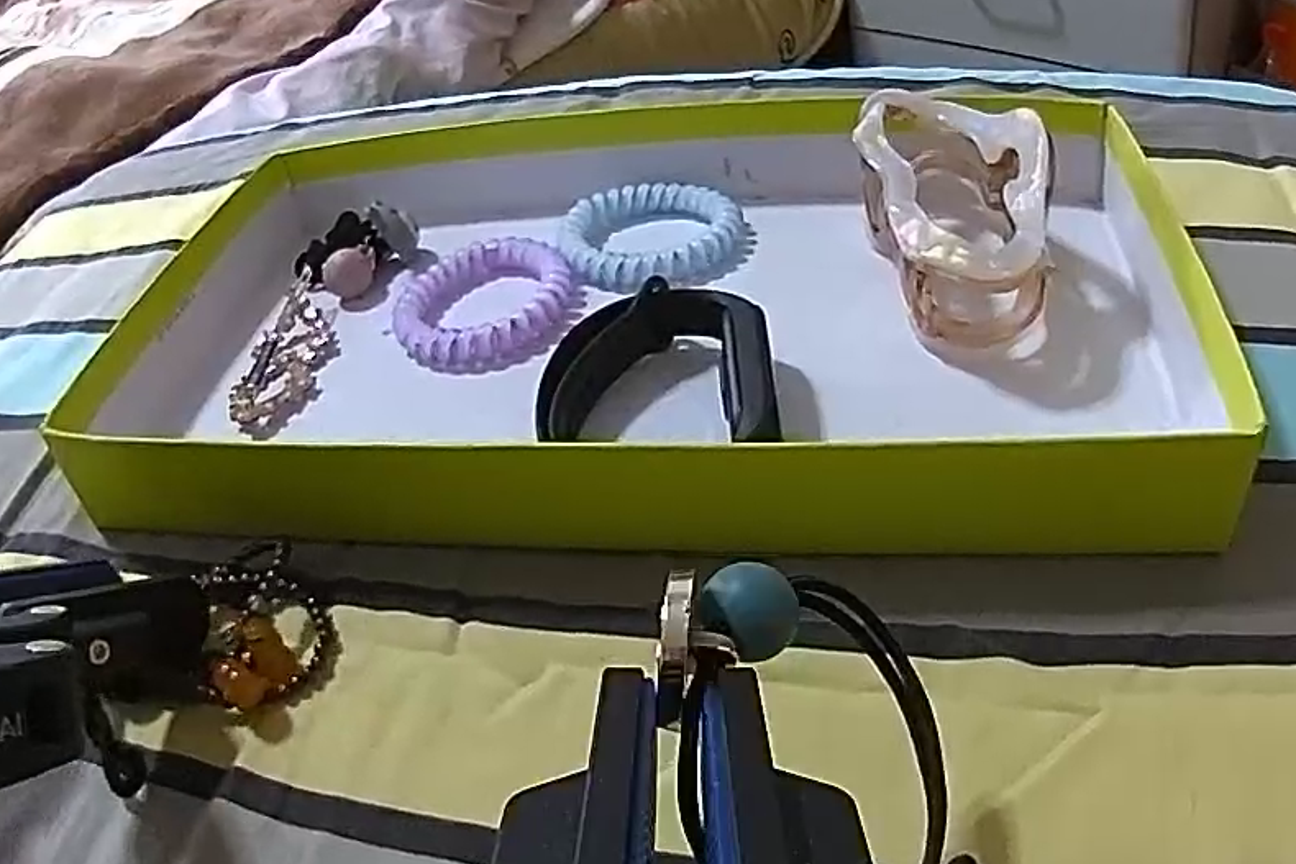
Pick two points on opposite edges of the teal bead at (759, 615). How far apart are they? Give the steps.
True span ≈ 1.3 cm
Opposite edges: (716, 572), (788, 644)
Span in pixels = √((788 − 716)² + (644 − 572)²) = 102 px
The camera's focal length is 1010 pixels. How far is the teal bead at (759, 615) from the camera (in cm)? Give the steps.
Depth = focal length × true span ÷ span in pixels = 1010 × 1.3 ÷ 102 = 12.9 cm
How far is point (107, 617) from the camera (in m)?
0.175
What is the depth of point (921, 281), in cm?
23.2
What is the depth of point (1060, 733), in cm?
16.6
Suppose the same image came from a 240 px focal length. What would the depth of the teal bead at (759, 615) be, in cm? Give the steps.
Depth = focal length × true span ÷ span in pixels = 240 × 1.3 ÷ 102 = 3.1 cm
